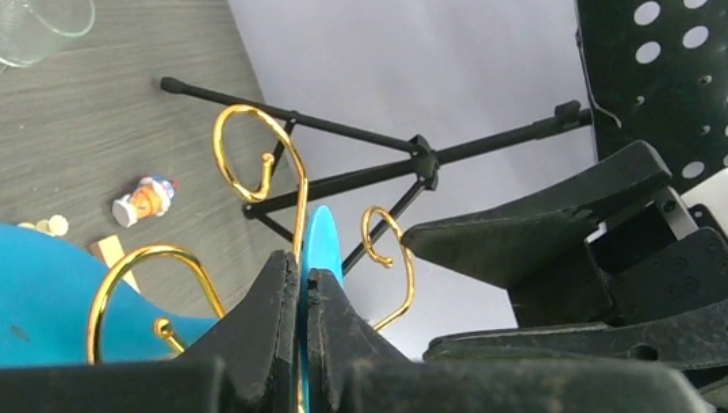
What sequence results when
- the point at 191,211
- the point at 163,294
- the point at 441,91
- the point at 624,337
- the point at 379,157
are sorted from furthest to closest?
the point at 379,157 → the point at 441,91 → the point at 191,211 → the point at 163,294 → the point at 624,337

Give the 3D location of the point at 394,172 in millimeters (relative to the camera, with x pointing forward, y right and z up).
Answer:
(720, 35, 41)

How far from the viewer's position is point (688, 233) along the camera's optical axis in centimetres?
26.4

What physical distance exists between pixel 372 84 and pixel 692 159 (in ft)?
1.390

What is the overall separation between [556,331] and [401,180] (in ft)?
2.189

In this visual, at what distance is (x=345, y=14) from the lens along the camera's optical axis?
2.805 ft

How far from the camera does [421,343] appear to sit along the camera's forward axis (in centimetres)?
99.2

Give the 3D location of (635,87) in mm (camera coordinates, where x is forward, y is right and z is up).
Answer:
(604, 270, 120)

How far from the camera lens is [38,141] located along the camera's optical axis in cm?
51.8

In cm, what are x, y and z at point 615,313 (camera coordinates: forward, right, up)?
(27.2, 11.2, -4.8)

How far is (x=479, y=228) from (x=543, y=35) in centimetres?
58.4

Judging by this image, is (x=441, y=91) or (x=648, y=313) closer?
(x=648, y=313)

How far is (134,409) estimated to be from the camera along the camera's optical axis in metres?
0.032

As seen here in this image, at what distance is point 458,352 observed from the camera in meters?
0.232

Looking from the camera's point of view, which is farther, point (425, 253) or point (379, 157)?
point (379, 157)

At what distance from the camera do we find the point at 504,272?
12.04 inches

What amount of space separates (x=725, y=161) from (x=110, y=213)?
0.670 meters

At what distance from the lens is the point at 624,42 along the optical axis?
1.865ft

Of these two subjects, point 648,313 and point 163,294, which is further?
point 163,294

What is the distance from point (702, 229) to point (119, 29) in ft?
2.012

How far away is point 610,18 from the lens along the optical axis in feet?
1.802

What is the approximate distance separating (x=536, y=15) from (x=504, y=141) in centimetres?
20.1

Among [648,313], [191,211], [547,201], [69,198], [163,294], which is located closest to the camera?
[648,313]
